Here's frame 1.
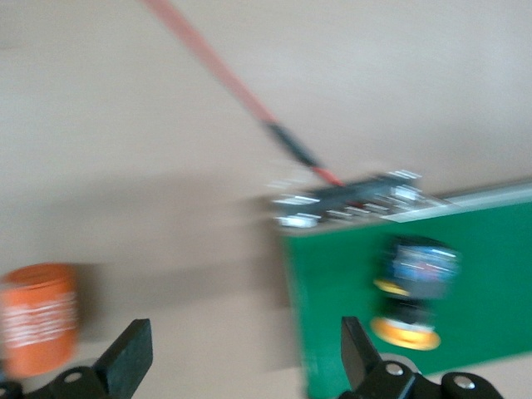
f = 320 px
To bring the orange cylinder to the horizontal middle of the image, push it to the right.
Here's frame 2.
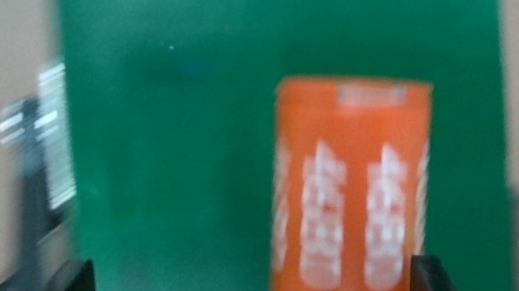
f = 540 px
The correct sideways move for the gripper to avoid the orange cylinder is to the left.
